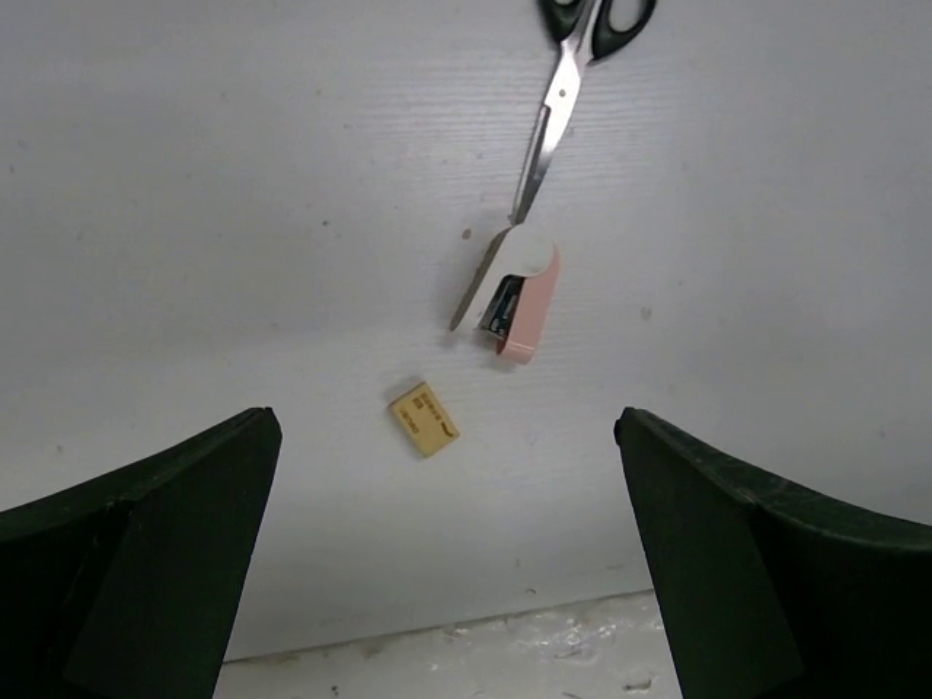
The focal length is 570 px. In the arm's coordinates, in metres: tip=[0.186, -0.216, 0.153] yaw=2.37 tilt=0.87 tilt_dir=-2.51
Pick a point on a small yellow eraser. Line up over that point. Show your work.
Small yellow eraser: at (418, 411)
Going straight down, the gripper lands at: (403, 379)
Gap right in the image ≈ 0.006 m
Gap up in the image ≈ -0.015 m
Image right, in the arm's axes = (cos(yaw), sin(yaw)) = (cos(2.37), sin(2.37)) = (-0.717, 0.697)
Image up, in the arm's axes = (-sin(yaw), cos(yaw)) = (-0.697, -0.717)
Move = gap right × image right + gap up × image up = 0.006 × (-0.717, 0.697) + (-0.015) × (-0.697, -0.717) = (0.006, 0.015) m
Target = tip + move = (0.186, -0.216) + (0.006, 0.015) = (0.192, -0.201) m
Length of the move = √(0.006² + 0.015²) = 0.016 m
Already lined up (within 0.02 m)? 0.016 < 0.02, so yes
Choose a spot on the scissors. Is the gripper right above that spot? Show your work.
Scissors: at (584, 32)
Going straight down, the gripper lands at: (403, 379)
Gap right in the image ≈ 0.092 m
Gap up in the image ≈ 0.178 m
Image right, in the arm's axes = (cos(yaw), sin(yaw)) = (cos(2.37), sin(2.37)) = (-0.717, 0.697)
Image up, in the arm's axes = (-sin(yaw), cos(yaw)) = (-0.697, -0.717)
Move = gap right × image right + gap up × image up = 0.092 × (-0.717, 0.697) + 0.178 × (-0.697, -0.717) = (-0.190, -0.064) m
Target = tip + move = (0.186, -0.216) + (-0.190, -0.064) = (-0.004, -0.280) m
Length of the move = √((-0.190)² + (-0.064)²) = 0.200 m
Lined up (within 0.02 m)? 0.200 ≥ 0.02, so no
